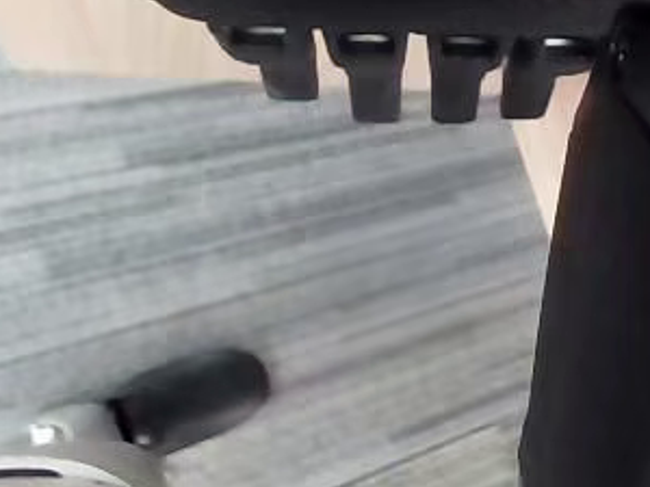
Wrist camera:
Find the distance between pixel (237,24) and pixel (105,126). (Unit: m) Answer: approx. 0.554 m
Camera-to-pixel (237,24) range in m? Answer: approx. 0.098 m
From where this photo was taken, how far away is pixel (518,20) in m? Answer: approx. 0.086 m
